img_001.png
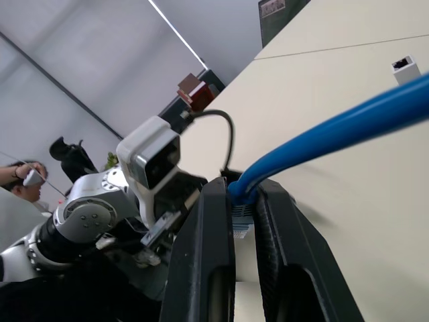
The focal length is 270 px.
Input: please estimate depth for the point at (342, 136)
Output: 0.052 m
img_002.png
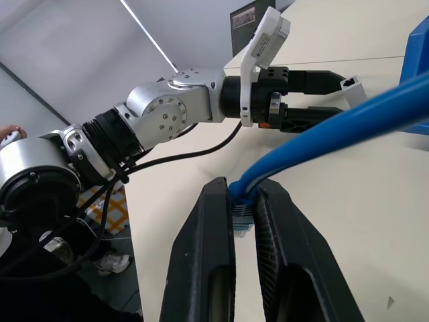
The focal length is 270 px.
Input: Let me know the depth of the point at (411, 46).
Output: 0.189 m
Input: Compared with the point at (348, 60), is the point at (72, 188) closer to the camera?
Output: yes
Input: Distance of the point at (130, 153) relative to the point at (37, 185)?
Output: 0.088 m
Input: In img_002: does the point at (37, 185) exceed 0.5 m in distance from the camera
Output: no
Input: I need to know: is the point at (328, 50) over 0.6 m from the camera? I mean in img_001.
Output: no
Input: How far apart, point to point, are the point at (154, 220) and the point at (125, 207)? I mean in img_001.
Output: 0.063 m
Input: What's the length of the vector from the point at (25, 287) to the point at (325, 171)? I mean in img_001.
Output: 0.348 m
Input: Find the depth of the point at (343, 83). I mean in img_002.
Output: 0.249 m
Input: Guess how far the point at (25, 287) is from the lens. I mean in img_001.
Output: 0.294 m
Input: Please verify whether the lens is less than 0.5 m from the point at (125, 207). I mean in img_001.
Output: yes
